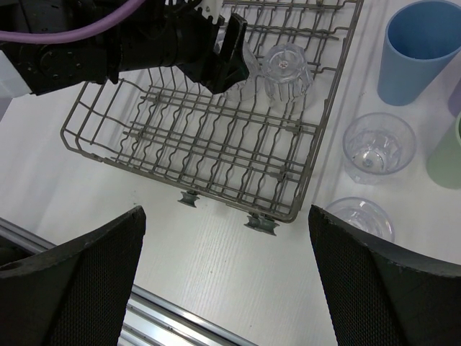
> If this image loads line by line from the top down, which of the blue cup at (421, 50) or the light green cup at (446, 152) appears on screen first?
the blue cup
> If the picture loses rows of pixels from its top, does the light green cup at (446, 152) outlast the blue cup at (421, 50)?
yes
